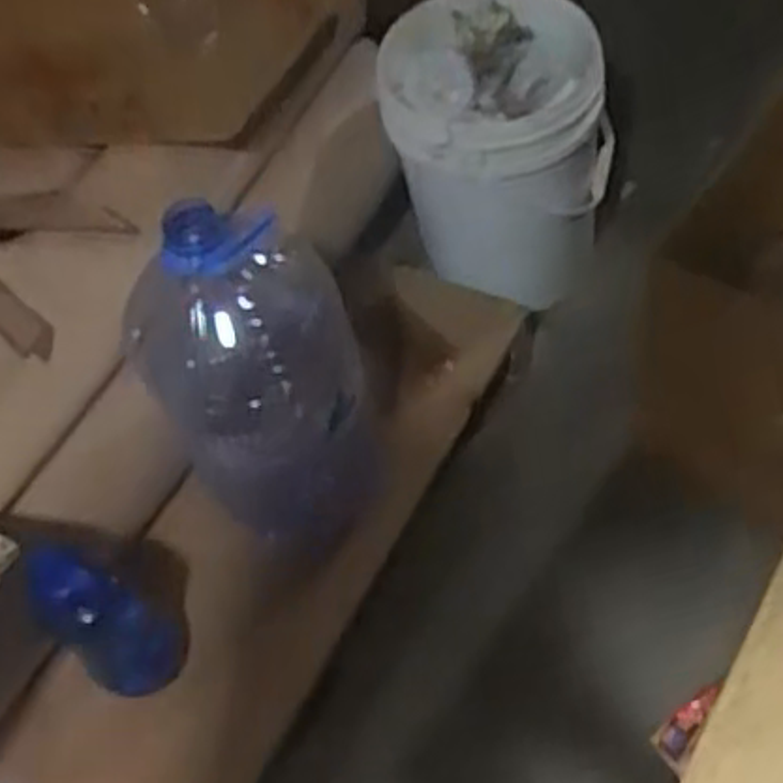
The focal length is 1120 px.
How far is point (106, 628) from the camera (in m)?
1.114
